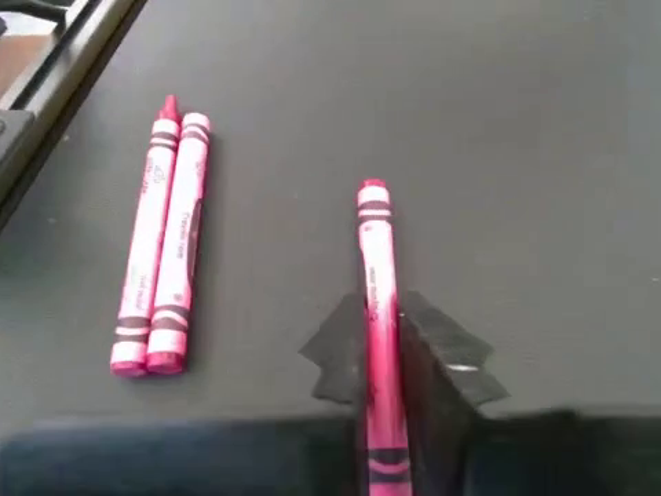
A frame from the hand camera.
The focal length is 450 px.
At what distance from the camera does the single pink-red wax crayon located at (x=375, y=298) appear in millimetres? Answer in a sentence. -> Its depth is about 103 mm.
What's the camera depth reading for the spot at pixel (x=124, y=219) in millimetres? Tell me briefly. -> 130 mm or so.
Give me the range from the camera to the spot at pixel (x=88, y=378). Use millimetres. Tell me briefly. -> Maybe 109 mm.
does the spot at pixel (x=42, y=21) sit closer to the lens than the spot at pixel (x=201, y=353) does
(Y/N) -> N.
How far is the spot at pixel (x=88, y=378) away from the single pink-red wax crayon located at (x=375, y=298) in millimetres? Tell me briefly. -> About 72 mm, straight-line.
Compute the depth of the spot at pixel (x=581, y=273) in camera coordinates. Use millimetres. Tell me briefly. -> 110 mm from the camera.
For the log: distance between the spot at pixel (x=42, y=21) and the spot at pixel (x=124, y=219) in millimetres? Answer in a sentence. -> I get 105 mm.
